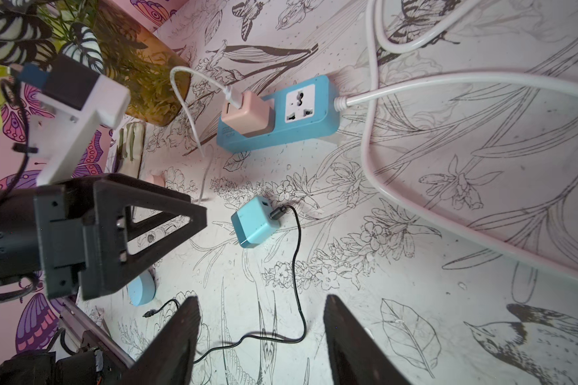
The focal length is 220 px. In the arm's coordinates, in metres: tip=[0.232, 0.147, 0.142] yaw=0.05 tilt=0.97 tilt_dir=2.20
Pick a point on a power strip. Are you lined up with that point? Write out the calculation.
Power strip: at (307, 116)
Spot straight below the gripper: (357, 283)
Gap right in the image ~ -0.023 m
Gap up in the image ~ 0.147 m
Image right, in the arm's axes = (cos(yaw), sin(yaw)) = (cos(0.05), sin(0.05)) = (0.999, 0.050)
Image up, in the arm's axes = (-sin(yaw), cos(yaw)) = (-0.050, 0.999)
Move = gap right * image right + gap up * image up = -0.023 * (0.999, 0.050) + 0.147 * (-0.050, 0.999) = (-0.030, 0.146) m
New position = tip + move = (0.232, 0.147) + (-0.030, 0.146) = (0.202, 0.293) m
Length of the move = sqrt((-0.030)**2 + 0.146**2) = 0.149 m
Lined up (within 0.02 m)? 0.149 >= 0.02, so no
